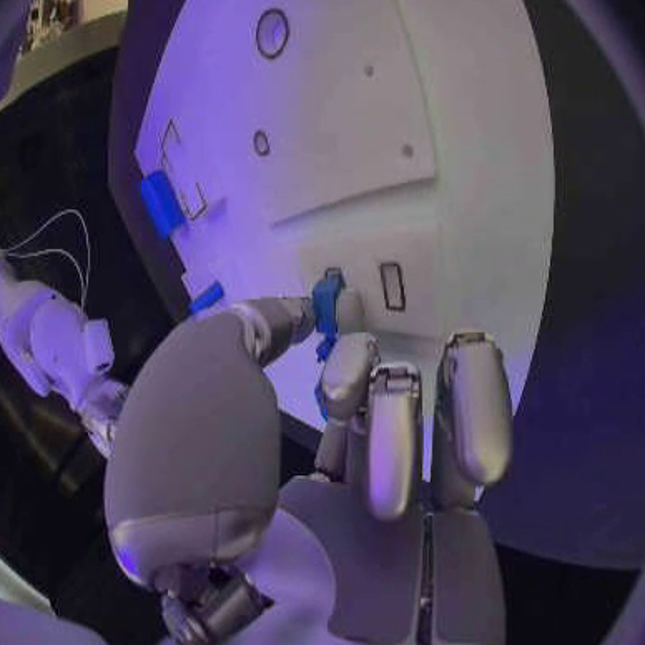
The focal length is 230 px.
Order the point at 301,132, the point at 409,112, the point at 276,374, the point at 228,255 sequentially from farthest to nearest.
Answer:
the point at 276,374 > the point at 228,255 > the point at 301,132 > the point at 409,112

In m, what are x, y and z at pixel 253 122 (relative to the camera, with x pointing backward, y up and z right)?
(-0.111, 0.097, -0.039)

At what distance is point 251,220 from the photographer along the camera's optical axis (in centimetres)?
15.8

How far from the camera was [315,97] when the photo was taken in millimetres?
88

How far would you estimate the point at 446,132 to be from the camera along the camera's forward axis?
0.243 ft

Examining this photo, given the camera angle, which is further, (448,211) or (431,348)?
(431,348)

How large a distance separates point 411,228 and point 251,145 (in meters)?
0.102

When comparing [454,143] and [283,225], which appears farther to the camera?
[283,225]

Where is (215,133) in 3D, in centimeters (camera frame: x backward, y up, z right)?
(-12.9, 11.0, -7.3)

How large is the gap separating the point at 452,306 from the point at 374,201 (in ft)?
0.195

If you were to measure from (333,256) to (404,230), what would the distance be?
0.148ft

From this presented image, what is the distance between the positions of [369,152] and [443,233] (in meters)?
0.045

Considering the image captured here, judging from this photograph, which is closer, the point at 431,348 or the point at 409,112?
the point at 409,112

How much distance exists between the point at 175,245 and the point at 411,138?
30.4 centimetres

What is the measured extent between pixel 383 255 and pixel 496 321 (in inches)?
2.61

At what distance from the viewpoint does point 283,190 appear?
0.414 feet

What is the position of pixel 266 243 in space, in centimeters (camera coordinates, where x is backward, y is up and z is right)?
(-16.3, 4.8, -4.1)

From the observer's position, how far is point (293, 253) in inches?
5.98

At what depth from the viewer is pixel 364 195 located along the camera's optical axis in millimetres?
109

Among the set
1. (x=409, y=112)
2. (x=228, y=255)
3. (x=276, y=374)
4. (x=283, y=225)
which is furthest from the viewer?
(x=276, y=374)

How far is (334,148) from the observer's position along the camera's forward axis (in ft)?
0.321

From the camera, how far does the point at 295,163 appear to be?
113 mm

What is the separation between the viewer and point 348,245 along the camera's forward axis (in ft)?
0.402
